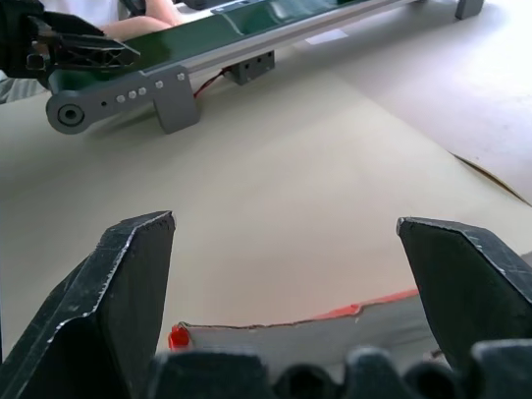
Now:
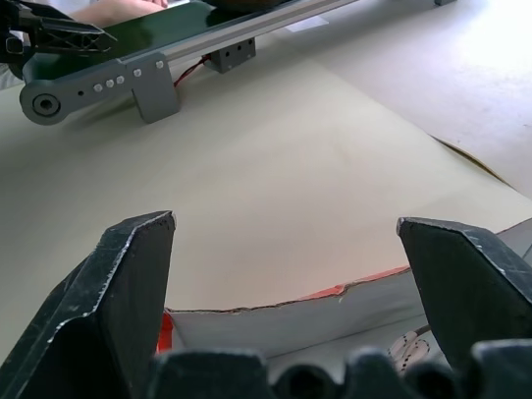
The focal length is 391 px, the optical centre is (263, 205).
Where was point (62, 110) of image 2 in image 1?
[85, 120]
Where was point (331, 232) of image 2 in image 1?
[347, 248]
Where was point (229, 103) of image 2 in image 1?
[247, 115]
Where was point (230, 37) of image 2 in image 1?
[250, 50]
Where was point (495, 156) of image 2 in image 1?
[515, 175]
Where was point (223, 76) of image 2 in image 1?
[242, 87]
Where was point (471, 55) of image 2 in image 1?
[492, 70]
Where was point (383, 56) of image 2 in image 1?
[402, 70]
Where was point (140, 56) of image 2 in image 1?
[162, 68]
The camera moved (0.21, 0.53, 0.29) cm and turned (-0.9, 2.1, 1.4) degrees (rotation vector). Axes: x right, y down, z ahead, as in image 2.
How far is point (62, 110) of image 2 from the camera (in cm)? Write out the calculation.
Match in image 1: (85, 120)
Lens distortion: small
Without the rotation = (85, 120) rotated by (0.9, -2.1, -1.4) degrees = (65, 117)
Disparity in y = 117 - 110 = 7 px, too small to triangulate
Depth ≈ 33.9 cm
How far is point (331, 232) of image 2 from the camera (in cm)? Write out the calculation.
Match in image 1: (347, 248)
Lens distortion: small
Without the rotation = (347, 248) rotated by (0.9, -2.1, -1.4) degrees = (333, 240)
Disparity in y = 240 - 232 = 8 px, too small to triangulate
Depth ≈ 27.8 cm
